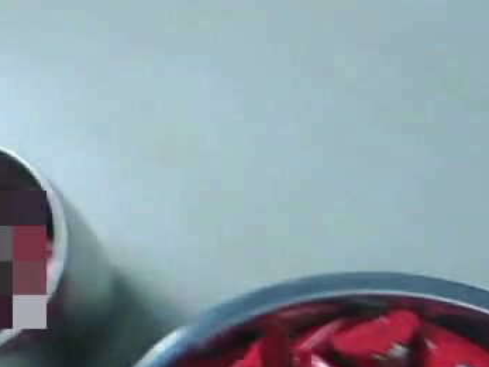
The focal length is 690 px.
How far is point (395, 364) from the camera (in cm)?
23.5
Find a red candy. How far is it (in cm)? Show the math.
Location: (374, 347)
Edge pixels: (345, 362), (416, 336)
Apparent size = √((416 - 345)² + (362 - 336)²) = 76 px
Physical size ≈ 2.6 cm
Distance = focal length · physical size / apparent size = 690 · 2.6 / 76 = 23.6 cm
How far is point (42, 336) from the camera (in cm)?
20.4
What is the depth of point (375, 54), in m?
0.308
